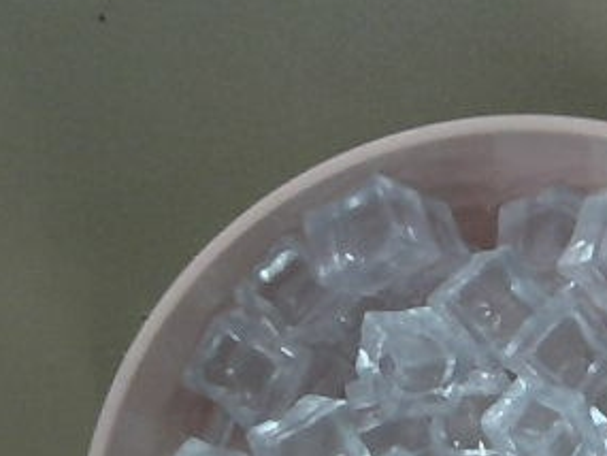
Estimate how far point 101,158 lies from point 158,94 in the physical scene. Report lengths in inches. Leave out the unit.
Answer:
1.1
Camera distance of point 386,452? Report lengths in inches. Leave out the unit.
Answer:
10.2
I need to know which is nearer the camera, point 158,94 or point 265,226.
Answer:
point 265,226
